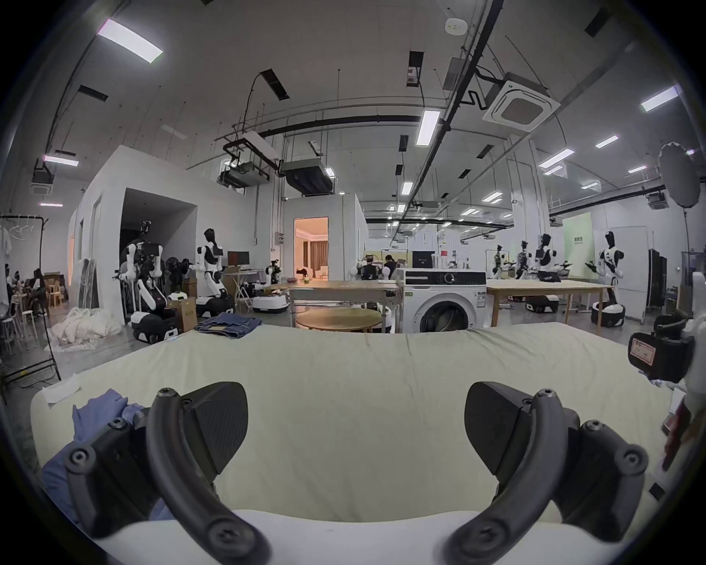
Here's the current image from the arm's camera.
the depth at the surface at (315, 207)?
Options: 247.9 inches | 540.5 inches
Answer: 247.9 inches
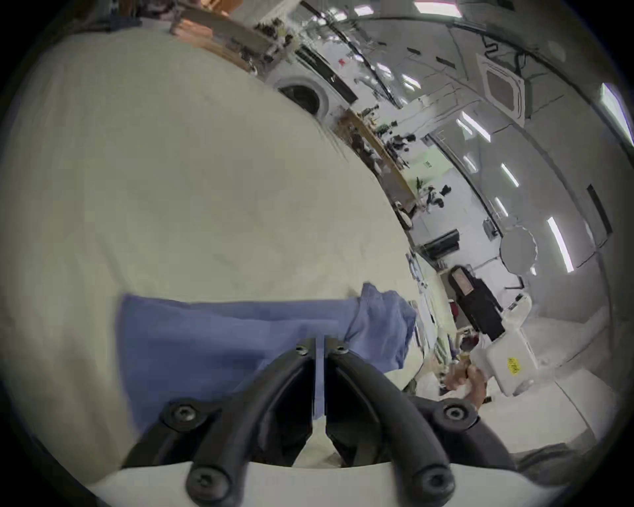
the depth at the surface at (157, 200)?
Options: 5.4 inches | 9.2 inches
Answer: 5.4 inches
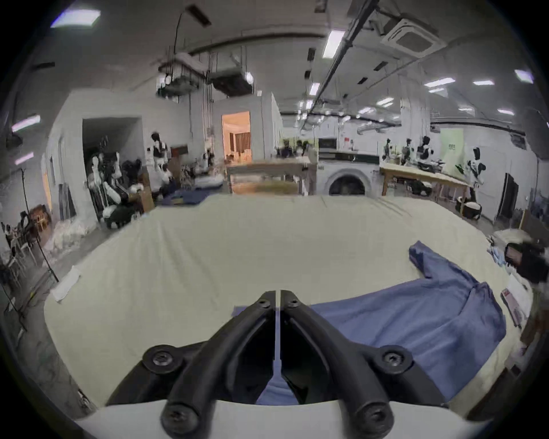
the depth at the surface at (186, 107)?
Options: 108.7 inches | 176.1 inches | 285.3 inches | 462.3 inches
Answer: 176.1 inches
